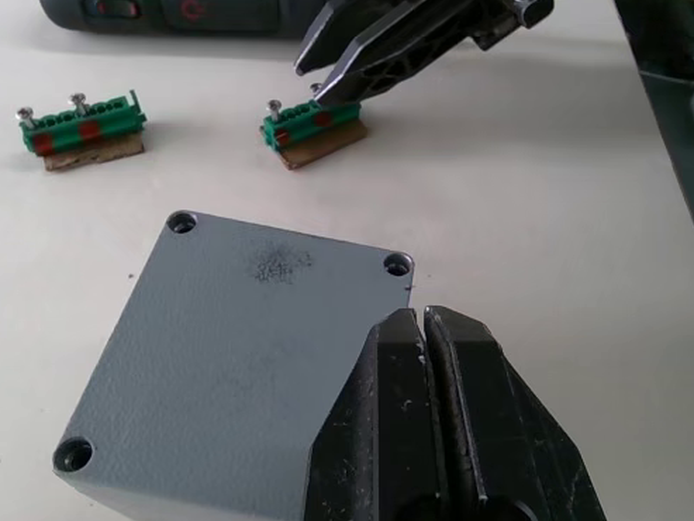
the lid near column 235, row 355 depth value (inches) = 5.4
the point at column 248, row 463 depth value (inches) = 4.8
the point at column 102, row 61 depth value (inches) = 11.3
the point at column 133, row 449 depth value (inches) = 4.9
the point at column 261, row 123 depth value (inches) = 10.5
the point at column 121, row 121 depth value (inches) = 9.8
